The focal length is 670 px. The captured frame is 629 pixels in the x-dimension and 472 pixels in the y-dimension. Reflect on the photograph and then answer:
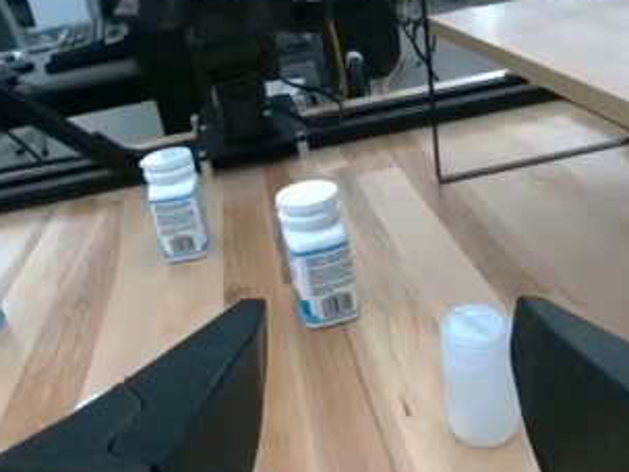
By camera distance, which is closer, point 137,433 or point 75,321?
point 137,433

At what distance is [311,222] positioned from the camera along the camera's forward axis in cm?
40.8

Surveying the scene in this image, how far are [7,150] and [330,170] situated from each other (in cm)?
43.2

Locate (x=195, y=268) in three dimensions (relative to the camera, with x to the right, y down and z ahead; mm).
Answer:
(-94, 25, 541)

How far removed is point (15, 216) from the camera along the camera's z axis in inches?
28.49

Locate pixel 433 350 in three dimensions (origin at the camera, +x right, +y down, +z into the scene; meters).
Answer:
(0.070, 0.067, 0.395)

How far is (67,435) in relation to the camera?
6.4cm

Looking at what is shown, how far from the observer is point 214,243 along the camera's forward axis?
0.581 meters

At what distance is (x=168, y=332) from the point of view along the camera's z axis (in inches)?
18.09

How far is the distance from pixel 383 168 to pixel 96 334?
329 mm

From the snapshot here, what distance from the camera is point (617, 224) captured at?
0.491 metres

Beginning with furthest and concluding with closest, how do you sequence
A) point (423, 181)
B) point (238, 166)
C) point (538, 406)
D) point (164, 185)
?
point (238, 166), point (423, 181), point (164, 185), point (538, 406)

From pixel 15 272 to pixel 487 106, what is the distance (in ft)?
1.748

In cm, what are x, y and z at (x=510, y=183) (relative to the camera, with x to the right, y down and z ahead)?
(17.4, -4.7, 59.3)

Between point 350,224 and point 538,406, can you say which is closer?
point 538,406

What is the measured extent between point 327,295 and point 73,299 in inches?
8.62

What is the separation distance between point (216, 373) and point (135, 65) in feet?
3.889

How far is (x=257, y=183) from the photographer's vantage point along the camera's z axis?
696 mm

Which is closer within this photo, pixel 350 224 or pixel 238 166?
pixel 350 224

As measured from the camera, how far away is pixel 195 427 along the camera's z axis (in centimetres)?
6.8

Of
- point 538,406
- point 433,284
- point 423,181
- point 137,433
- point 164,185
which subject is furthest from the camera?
point 423,181

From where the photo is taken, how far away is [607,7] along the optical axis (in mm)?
473

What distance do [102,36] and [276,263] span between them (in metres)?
0.874
